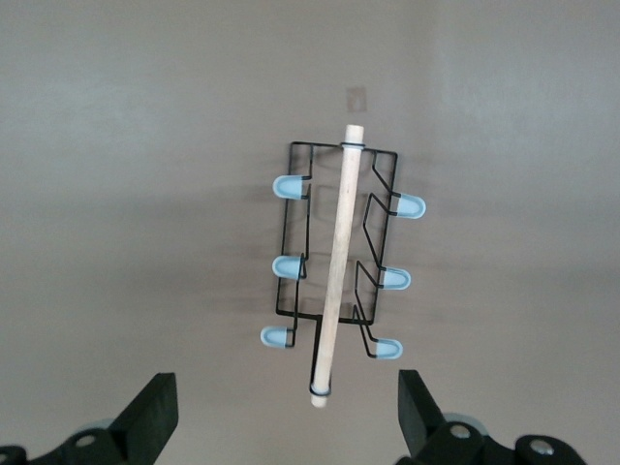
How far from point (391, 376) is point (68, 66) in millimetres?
577

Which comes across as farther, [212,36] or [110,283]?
[110,283]

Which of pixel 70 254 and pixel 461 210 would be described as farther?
pixel 70 254

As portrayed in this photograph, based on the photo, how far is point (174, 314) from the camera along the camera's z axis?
515 millimetres

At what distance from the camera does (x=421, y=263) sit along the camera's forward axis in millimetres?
485

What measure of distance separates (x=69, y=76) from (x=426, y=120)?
0.439m

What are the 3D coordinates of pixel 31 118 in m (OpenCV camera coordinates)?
(-0.355, -0.149, 0.469)

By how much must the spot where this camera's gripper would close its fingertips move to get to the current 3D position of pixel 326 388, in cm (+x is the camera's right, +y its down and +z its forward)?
(2.3, 7.1, 16.4)

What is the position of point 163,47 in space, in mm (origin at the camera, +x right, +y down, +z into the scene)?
(-179, -225, 444)

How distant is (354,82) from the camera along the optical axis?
443mm

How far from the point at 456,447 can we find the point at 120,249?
0.500m

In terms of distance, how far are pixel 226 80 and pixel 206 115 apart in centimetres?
4.8

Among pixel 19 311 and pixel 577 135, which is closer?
pixel 577 135

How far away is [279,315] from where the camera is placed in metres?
0.508

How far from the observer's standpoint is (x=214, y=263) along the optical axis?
0.497 m

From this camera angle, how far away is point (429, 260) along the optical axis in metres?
0.483

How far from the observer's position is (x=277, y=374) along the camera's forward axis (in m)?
0.527

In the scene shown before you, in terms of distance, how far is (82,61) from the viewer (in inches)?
17.78

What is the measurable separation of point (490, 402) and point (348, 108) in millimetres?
443

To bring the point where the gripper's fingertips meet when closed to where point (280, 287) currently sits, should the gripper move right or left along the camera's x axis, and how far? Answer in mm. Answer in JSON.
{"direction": "left", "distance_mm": 33}

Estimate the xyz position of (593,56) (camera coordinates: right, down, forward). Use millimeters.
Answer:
(319, -205, 425)

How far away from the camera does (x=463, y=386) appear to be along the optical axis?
51.8 cm

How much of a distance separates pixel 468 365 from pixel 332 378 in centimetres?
18.7

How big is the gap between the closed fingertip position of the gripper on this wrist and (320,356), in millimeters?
160

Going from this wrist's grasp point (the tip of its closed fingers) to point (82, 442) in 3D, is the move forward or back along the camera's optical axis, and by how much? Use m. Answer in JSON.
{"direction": "back", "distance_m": 0.062}
